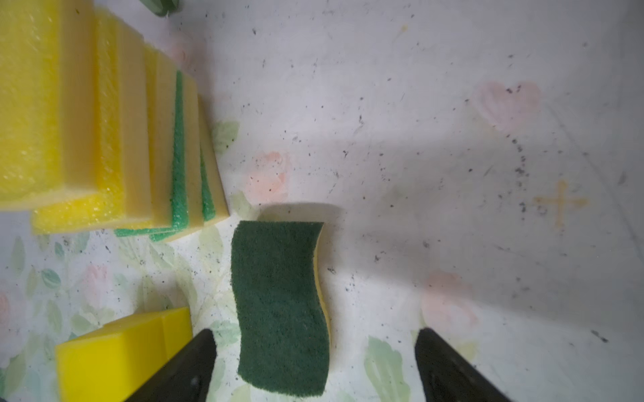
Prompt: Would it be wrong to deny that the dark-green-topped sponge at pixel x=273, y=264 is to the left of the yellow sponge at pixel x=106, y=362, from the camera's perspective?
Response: no

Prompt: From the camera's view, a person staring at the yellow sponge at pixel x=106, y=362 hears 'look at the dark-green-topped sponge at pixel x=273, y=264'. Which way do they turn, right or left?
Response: right

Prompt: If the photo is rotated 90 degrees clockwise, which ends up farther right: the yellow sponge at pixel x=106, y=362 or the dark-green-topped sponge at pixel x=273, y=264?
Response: the dark-green-topped sponge

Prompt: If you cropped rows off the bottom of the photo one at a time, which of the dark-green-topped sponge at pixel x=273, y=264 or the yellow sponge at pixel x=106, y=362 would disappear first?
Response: the yellow sponge

